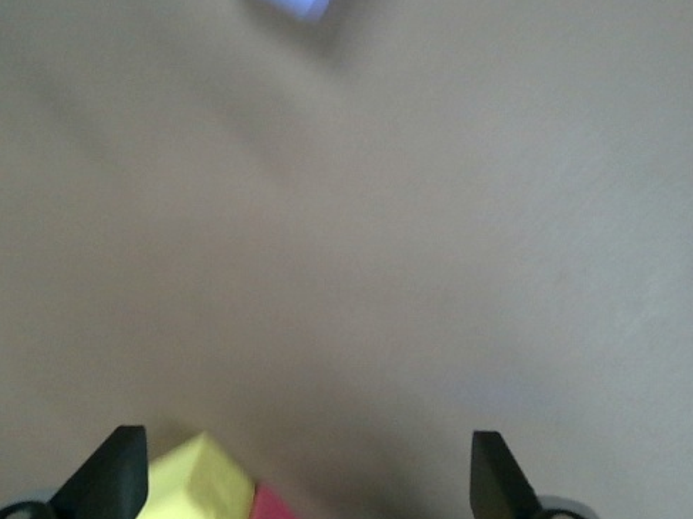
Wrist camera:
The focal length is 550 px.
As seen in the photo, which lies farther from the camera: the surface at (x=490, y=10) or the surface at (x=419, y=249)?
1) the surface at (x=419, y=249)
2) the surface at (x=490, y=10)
1
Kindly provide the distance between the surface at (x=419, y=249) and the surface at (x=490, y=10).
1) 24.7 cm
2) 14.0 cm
2
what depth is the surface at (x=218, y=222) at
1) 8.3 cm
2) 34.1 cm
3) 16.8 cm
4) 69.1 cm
2
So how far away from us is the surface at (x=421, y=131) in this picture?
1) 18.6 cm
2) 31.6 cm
2
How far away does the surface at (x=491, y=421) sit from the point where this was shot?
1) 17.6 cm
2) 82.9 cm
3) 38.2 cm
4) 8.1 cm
3
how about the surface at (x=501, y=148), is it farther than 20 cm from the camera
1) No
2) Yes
2
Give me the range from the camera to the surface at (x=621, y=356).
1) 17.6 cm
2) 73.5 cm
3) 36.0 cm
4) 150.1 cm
3
